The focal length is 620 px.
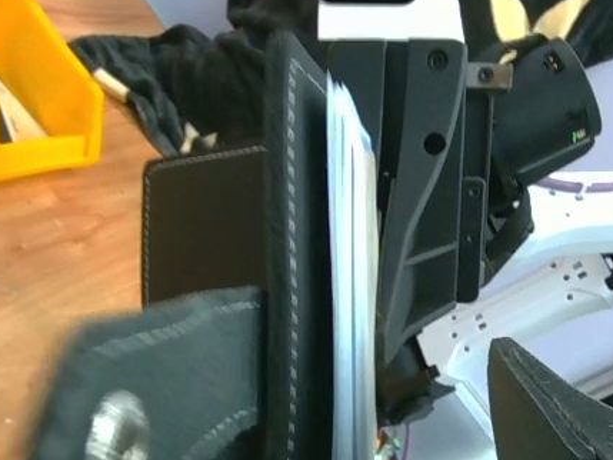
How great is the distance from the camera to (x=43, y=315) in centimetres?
51.4

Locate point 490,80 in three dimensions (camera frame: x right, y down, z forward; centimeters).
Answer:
(7.1, -5.7, 23.3)

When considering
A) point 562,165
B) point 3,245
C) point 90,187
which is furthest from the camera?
point 90,187

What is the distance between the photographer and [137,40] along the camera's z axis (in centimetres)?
80.6

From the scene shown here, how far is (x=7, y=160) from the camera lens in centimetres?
52.6

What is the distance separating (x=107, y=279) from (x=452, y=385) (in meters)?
0.340

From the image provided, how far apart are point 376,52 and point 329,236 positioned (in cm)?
13.7

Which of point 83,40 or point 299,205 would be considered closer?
point 299,205

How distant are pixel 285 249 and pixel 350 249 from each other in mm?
16

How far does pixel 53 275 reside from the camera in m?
0.542

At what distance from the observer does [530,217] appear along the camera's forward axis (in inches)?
14.70

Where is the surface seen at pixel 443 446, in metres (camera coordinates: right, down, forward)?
(0.188, 0.297, 0.815)

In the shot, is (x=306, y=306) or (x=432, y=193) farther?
(x=432, y=193)

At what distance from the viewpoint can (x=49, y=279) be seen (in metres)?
0.537

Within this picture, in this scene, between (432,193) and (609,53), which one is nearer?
(432,193)

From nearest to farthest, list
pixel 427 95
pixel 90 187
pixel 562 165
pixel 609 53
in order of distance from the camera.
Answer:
pixel 427 95
pixel 562 165
pixel 90 187
pixel 609 53

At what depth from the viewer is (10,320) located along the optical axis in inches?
19.37

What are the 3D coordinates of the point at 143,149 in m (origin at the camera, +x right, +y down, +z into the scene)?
(-0.177, -0.088, 0.718)

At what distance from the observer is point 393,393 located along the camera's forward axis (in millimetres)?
610

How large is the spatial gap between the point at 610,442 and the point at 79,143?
58.1cm

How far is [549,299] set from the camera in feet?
1.760

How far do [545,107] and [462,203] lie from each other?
0.092 m

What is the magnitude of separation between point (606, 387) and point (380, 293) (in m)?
0.822
